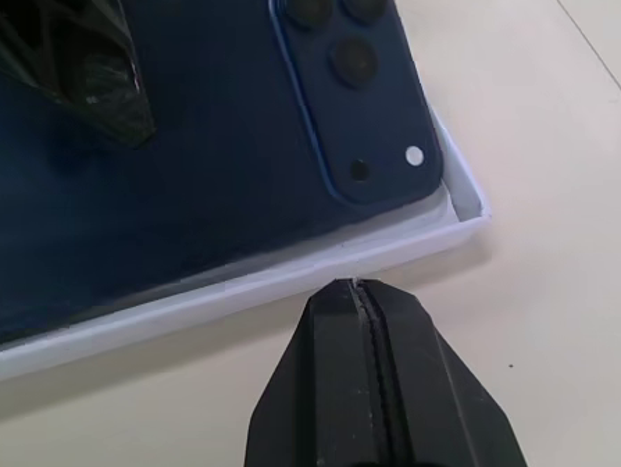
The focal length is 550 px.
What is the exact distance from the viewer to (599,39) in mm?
255

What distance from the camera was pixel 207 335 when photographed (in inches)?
5.33

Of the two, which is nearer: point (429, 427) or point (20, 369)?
point (429, 427)

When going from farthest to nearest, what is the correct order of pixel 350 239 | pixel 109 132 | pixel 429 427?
pixel 350 239 → pixel 109 132 → pixel 429 427

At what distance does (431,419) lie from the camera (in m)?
0.060

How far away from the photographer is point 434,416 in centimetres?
6.1

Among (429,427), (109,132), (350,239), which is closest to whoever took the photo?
(429,427)

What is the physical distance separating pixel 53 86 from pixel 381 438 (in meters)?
0.078

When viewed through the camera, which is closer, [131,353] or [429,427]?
[429,427]

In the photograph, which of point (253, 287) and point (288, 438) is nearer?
point (288, 438)

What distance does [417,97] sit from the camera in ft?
0.547

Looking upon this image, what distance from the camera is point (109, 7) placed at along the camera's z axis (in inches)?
4.01

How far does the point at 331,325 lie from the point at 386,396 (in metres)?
0.014

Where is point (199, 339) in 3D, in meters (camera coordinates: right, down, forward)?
(-0.027, 0.026, 0.134)

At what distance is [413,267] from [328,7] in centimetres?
7.9

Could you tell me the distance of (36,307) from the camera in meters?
0.116

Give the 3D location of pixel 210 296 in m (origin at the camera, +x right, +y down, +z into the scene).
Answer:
(-0.024, 0.015, 0.131)

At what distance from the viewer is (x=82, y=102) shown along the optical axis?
99mm

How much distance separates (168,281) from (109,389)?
2.9cm

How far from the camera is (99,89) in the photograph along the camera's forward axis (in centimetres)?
10.2

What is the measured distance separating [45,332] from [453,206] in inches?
4.88

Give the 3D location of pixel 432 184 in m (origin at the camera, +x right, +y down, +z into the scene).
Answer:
(0.036, -0.015, 0.164)

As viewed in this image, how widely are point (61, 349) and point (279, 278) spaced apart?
54mm
